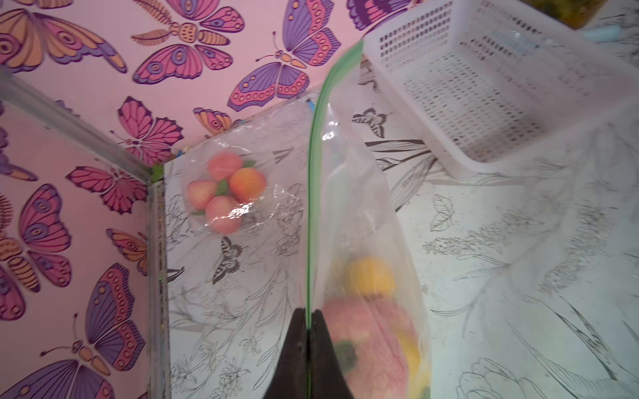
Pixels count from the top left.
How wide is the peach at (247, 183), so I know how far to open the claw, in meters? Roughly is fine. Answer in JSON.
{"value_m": 0.07}
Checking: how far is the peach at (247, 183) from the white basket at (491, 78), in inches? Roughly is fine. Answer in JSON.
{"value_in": 21}
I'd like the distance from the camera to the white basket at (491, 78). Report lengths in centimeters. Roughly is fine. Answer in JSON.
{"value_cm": 46}
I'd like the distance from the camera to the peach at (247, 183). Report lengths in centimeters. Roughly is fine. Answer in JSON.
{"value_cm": 44}
